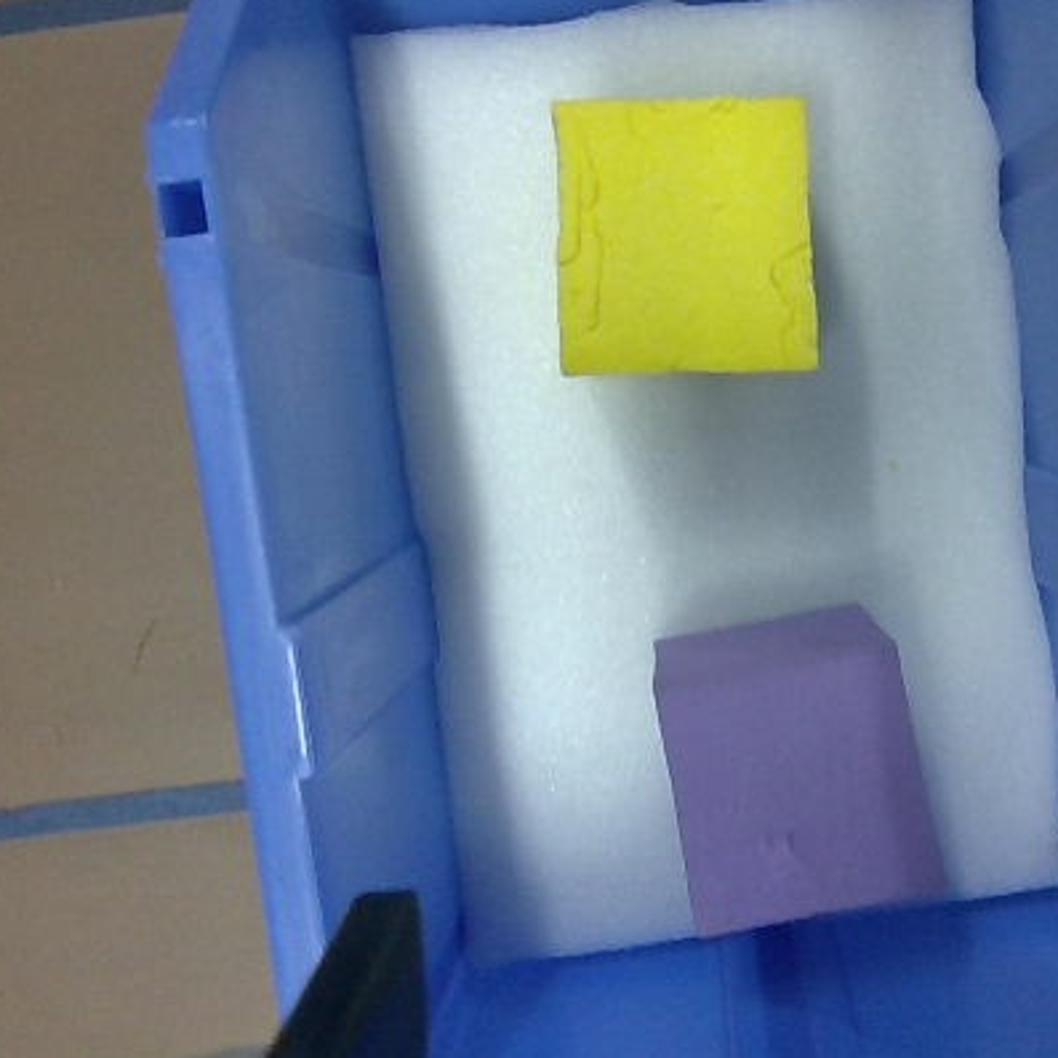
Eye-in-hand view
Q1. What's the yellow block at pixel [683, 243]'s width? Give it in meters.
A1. 0.056

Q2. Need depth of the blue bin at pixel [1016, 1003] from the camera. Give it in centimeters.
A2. 30.6

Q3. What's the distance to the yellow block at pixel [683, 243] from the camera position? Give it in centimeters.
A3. 27.8

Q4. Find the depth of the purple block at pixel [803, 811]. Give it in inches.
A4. 11.3

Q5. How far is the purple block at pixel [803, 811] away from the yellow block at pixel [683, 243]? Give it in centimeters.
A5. 13.4

